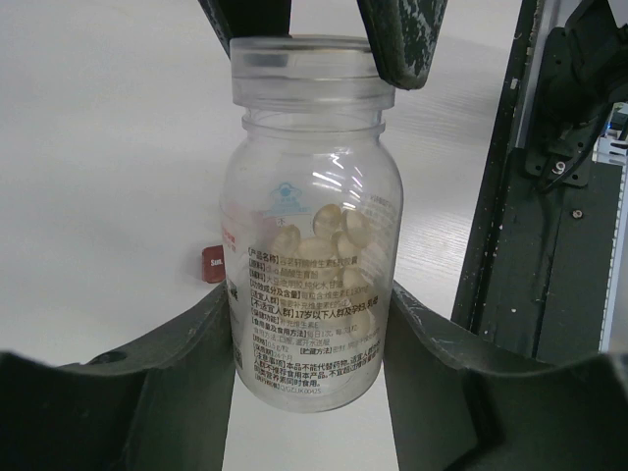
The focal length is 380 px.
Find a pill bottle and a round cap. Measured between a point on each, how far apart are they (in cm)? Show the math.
Pill bottle: at (312, 195), depth ≈ 9.2 cm
Round cap: at (297, 74), depth ≈ 8.2 cm
Offset across the image ≈ 2.5 cm
Depth offset = 9.2 − 8.2 = 1.0 cm
Straight-line distance = √(offset across the image² + depth offset²) = √(2.5² + 1.0²) = 2.7 cm
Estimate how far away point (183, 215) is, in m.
0.448
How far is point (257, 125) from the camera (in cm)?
9.2
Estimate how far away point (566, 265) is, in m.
0.409
